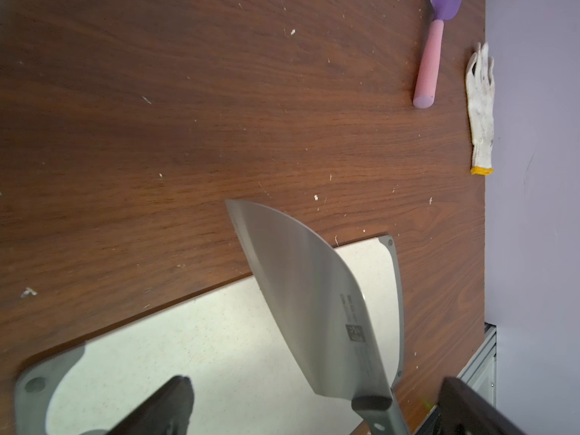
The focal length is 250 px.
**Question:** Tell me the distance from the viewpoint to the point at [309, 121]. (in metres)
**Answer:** 0.240 metres

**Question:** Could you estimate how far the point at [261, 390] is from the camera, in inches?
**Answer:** 8.4 inches

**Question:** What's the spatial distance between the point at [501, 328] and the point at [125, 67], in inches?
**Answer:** 30.4 inches

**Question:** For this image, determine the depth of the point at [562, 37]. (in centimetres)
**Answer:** 43.7 centimetres

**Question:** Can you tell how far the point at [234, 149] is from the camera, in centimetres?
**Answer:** 20.3 centimetres

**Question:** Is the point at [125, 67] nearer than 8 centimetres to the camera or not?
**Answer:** no

